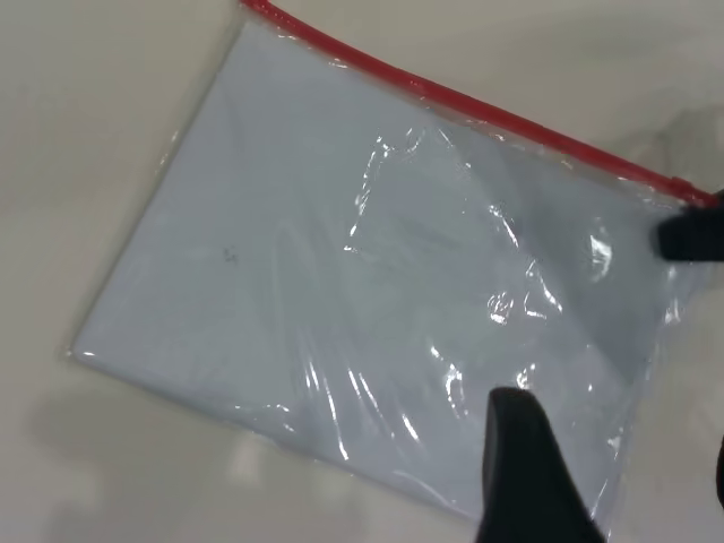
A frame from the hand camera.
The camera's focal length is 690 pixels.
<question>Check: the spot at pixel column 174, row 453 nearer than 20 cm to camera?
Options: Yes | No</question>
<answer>No</answer>
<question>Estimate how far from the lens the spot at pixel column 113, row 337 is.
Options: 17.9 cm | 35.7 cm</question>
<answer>35.7 cm</answer>
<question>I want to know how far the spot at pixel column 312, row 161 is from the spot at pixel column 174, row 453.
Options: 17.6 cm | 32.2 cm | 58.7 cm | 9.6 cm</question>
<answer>17.6 cm</answer>
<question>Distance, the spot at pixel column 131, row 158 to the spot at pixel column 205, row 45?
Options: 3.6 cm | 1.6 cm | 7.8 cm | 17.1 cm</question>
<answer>7.8 cm</answer>
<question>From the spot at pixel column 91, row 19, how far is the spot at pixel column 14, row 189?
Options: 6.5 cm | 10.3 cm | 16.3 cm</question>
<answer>10.3 cm</answer>
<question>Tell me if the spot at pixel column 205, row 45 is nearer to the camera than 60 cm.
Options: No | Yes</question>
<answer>Yes</answer>
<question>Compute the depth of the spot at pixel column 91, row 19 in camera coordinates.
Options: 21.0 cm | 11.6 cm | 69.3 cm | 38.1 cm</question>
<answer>38.1 cm</answer>
